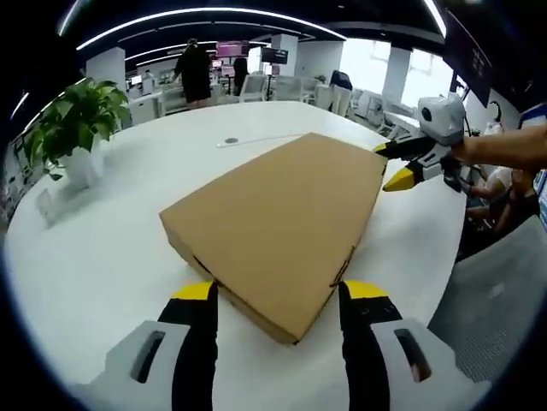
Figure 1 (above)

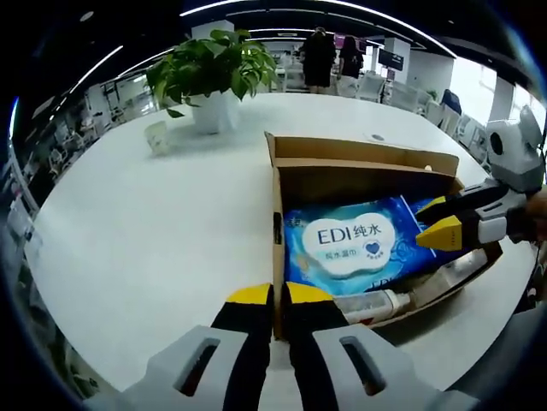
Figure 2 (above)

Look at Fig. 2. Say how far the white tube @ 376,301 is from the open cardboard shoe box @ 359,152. 28.1 cm
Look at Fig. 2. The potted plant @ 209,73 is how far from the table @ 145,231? 35.4 cm
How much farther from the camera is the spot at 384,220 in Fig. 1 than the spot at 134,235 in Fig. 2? 6.5 cm
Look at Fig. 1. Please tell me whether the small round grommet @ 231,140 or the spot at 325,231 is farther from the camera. the small round grommet @ 231,140
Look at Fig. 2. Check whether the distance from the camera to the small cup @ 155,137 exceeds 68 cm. nope
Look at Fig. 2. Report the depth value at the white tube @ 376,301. 13.0 cm
